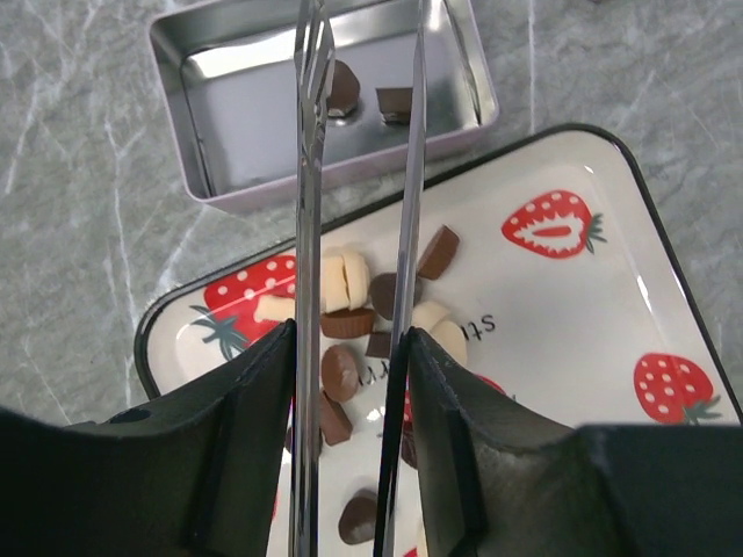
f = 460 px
Which vertical edge of the picture, right or left, is nearest to the strawberry-print tray at x=563, y=287?
(A) right
(B) left
=> (A) right
If the strawberry-print tray at x=563, y=287 were shoved to the left across the picture, would it head toward the middle or the edge?
(A) the edge
(B) the middle
=> (B) the middle
